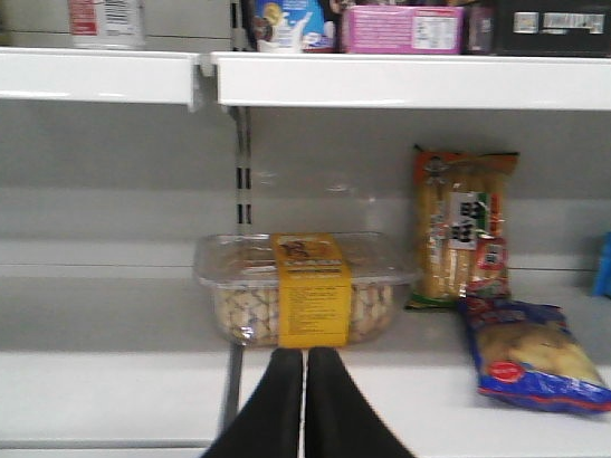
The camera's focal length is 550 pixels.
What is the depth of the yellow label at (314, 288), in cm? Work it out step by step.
Actual size ≈ 6.9 cm
Opposite edges: (279, 291), (349, 287)
Size in pixels = √((349 − 279)² + (291 − 287)²) = 70 px
Depth = focal length × actual size ÷ size in pixels = 550 × 6.9 ÷ 70 = 54.2 cm
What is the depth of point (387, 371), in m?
0.542
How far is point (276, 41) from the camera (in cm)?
44.4
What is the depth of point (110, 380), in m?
0.523
